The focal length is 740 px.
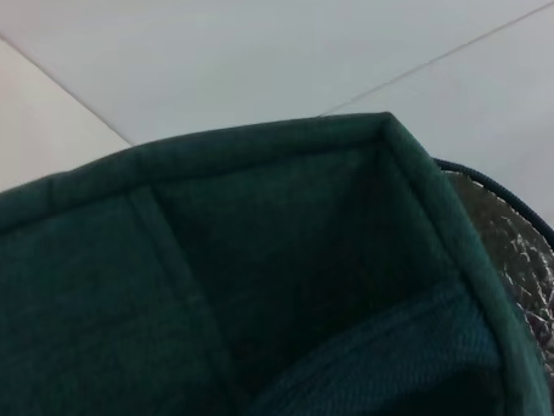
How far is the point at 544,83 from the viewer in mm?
715

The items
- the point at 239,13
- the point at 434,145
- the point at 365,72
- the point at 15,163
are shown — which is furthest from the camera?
the point at 434,145

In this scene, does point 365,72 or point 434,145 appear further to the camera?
point 434,145

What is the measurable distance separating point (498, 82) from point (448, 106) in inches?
1.90

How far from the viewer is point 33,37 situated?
1.471 ft

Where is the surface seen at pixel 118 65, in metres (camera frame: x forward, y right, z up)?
(0.495, -0.106, 0.096)

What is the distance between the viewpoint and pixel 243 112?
1.956 ft

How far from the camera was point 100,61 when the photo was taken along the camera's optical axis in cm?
48.7

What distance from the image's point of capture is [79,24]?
45.1 centimetres

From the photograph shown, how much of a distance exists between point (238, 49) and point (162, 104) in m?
0.075

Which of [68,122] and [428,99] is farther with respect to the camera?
[428,99]

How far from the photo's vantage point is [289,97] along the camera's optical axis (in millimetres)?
596

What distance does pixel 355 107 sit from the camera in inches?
25.25

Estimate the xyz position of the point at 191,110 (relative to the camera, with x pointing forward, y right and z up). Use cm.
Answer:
(57.0, -6.6, 7.6)

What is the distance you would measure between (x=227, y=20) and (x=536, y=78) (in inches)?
13.61

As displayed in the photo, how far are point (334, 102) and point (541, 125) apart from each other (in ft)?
0.964

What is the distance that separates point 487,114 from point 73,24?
43.9 centimetres

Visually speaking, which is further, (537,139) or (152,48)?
(537,139)

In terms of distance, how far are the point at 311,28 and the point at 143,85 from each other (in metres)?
0.126

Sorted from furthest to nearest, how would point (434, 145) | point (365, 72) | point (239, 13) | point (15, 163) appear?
1. point (434, 145)
2. point (365, 72)
3. point (239, 13)
4. point (15, 163)

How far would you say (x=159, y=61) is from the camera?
0.506 m

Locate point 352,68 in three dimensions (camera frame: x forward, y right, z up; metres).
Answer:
(0.588, 0.060, 0.111)

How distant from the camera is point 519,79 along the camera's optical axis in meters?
0.692
